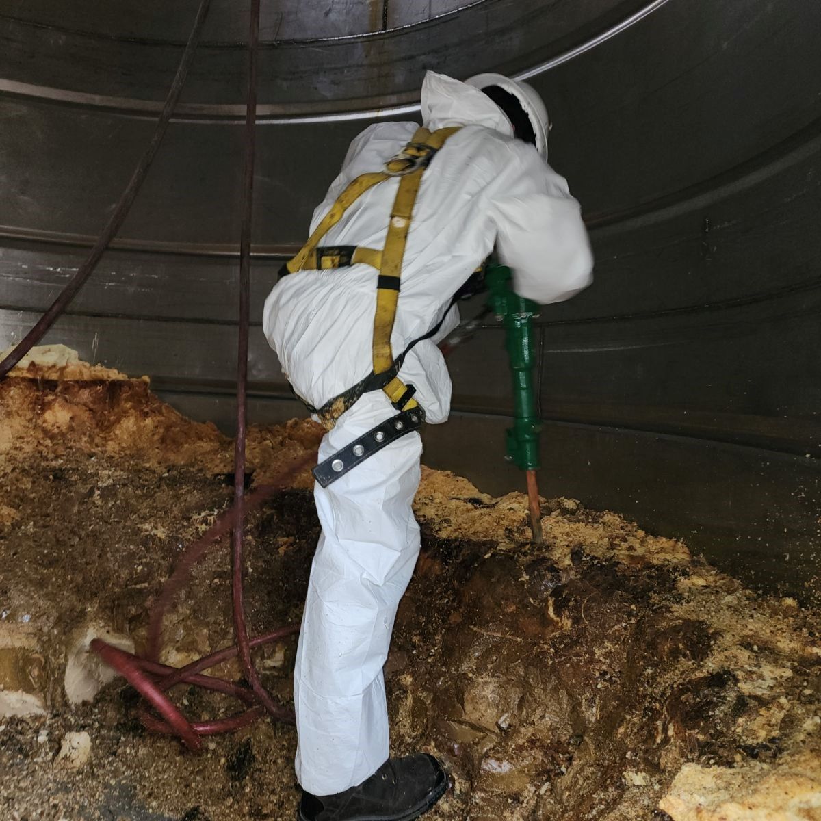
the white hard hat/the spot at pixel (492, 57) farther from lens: the spot at pixel (492, 57)
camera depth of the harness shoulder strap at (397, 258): 2.13 m
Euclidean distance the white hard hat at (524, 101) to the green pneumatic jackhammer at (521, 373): 0.61 m
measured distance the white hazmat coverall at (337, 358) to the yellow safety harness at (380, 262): 0.21 m
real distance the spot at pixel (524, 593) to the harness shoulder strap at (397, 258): 0.94 m
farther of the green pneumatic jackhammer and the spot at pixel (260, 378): the spot at pixel (260, 378)
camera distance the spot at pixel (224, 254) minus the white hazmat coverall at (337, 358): 1.45 m
